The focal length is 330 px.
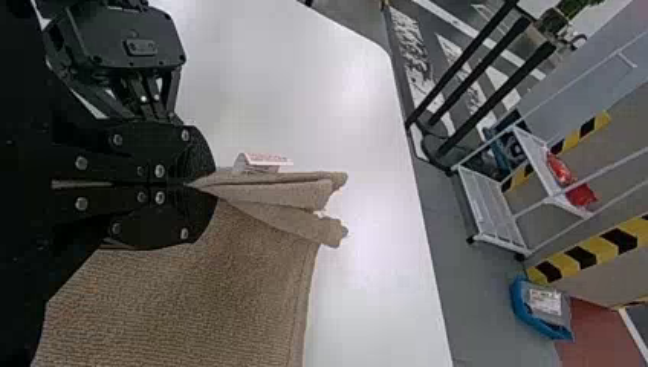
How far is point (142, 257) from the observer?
241 millimetres

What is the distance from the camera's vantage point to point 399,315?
13.31 inches

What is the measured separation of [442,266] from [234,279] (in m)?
1.534

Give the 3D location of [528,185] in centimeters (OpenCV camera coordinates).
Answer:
(127.4, 2.4, 211.1)

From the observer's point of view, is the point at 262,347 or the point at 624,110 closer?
the point at 262,347

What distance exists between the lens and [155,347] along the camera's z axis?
0.219 metres

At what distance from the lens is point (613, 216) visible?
63.60 inches

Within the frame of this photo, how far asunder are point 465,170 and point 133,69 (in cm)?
216.3

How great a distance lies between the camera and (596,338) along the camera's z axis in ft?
6.177

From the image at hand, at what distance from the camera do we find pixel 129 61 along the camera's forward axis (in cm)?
25.8

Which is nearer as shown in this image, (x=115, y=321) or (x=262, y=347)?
(x=115, y=321)

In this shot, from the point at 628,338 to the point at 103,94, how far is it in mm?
2896

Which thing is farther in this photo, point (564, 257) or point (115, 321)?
point (564, 257)

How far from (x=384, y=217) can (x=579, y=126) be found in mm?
2101

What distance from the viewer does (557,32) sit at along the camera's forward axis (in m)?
8.263

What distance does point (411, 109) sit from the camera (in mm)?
2525

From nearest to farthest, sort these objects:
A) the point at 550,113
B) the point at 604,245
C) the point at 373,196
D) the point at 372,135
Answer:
the point at 373,196
the point at 372,135
the point at 604,245
the point at 550,113

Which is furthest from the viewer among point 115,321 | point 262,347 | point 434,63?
point 434,63

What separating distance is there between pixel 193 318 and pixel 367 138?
0.351 meters

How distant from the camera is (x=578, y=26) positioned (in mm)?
7914

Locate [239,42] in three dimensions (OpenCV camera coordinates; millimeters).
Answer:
(-137, -214, 505)

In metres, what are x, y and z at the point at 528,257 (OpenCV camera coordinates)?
(1.173, 0.445, 1.942)

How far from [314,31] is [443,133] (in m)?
1.994
